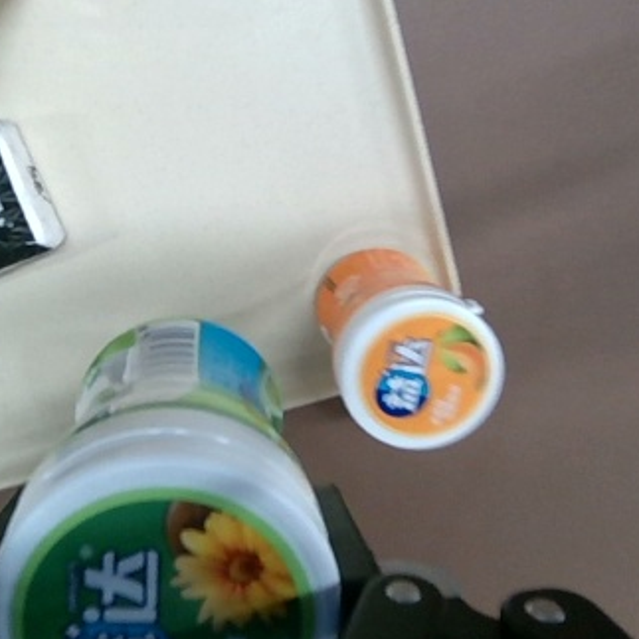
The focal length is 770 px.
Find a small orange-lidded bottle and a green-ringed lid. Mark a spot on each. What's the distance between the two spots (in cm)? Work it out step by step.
Small orange-lidded bottle: pixel (406, 351), depth ≈ 25.3 cm
Green-ringed lid: pixel (165, 578), depth ≈ 11.5 cm
Gap in the image plane ≈ 7.0 cm
Depth gap = 25.3 - 11.5 = 13.8 cm
Straight-line distance = √(gap in the image plane² + depth gap²) = √(7.0² + 13.8²) = 15.5 cm
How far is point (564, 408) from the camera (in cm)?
35.0
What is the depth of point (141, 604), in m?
0.116
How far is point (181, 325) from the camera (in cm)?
18.4
